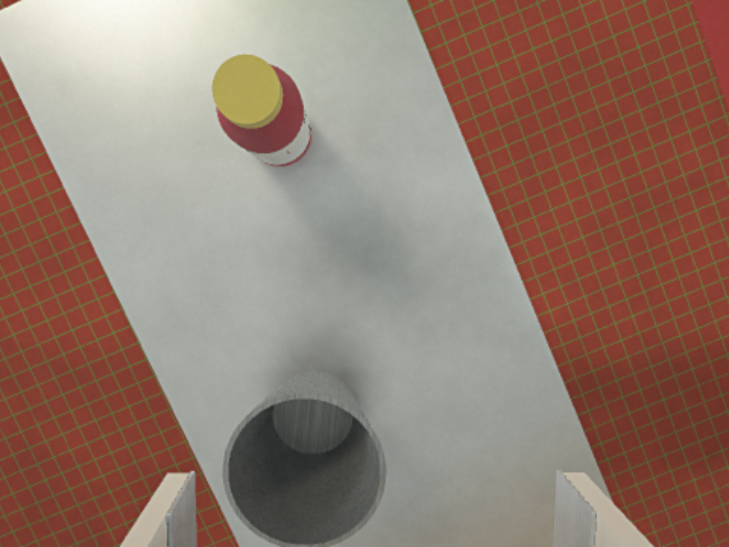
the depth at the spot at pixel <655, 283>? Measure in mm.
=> The spot at pixel <655, 283> sits about 393 millimetres away.
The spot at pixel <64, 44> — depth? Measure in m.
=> About 0.358 metres.
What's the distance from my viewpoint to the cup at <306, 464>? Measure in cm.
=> About 37.7 centimetres.
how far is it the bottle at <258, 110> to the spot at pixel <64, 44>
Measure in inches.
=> About 8.2 inches.
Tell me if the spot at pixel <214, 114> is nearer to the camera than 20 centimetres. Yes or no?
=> no
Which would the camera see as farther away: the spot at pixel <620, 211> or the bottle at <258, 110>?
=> It's the spot at pixel <620, 211>.
